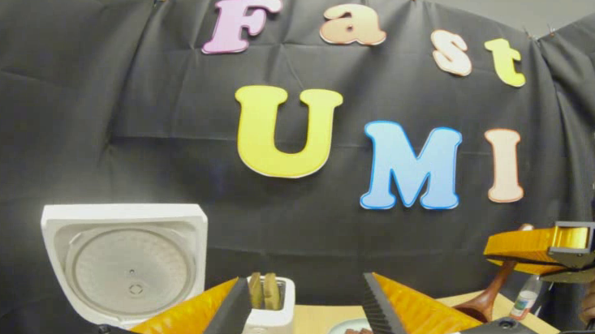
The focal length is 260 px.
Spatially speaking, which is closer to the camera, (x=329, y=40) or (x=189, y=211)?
(x=189, y=211)

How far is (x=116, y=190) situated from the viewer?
0.833 meters

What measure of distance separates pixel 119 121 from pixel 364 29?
3.472 ft

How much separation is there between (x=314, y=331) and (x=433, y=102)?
946mm

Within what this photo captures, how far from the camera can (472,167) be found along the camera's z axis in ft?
2.600

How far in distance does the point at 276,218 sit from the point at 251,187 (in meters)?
0.141

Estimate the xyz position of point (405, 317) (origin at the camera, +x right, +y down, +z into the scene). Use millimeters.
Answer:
(49, 78, 92)

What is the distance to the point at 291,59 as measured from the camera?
86.7cm

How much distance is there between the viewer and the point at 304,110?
33.72 inches

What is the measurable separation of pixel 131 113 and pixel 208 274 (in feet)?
2.501

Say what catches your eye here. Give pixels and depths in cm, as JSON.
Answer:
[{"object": "white rice cooker", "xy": [129, 270], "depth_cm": 30.8}]

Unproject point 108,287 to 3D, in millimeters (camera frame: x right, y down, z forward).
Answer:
(-298, 213, 282)

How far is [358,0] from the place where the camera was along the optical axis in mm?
863

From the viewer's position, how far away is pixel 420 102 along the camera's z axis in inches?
32.52

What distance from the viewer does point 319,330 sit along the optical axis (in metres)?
0.606

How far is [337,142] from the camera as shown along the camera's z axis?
0.837 meters
